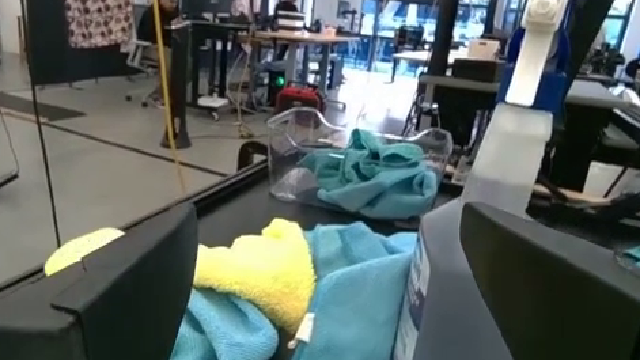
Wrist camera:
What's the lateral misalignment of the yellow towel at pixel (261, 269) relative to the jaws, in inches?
left: 1.2

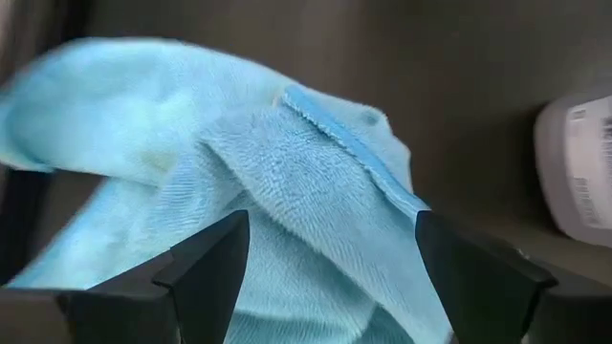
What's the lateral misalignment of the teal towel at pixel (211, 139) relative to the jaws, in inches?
left: 2.1

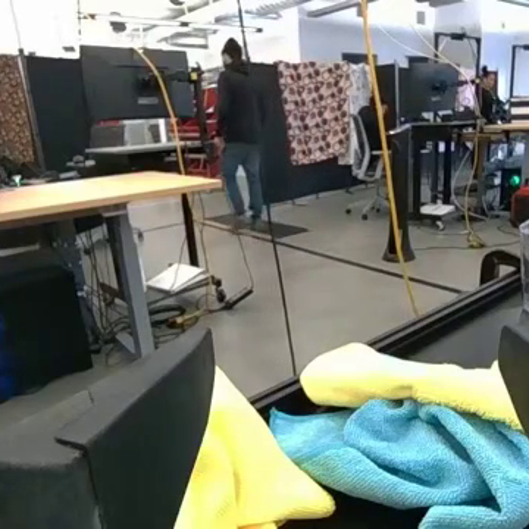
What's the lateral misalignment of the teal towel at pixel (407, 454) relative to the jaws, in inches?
right: 2.0

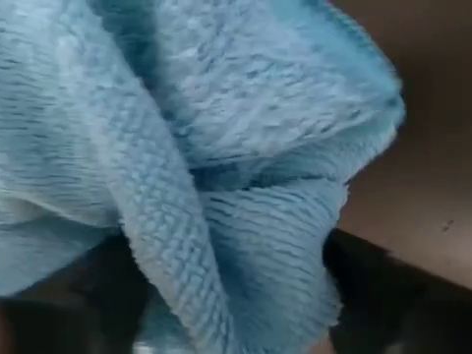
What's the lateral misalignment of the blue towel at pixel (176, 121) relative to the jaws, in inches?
left: 0.6

